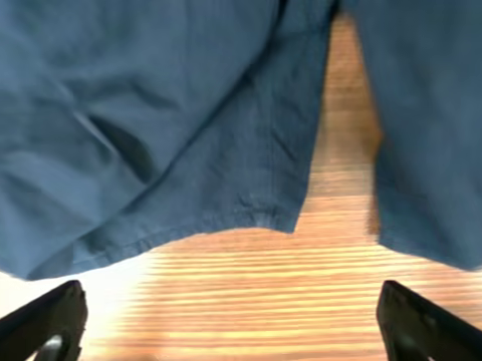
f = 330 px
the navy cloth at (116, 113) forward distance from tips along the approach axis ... 120 mm
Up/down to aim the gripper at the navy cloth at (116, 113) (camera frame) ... up
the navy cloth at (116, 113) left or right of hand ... left
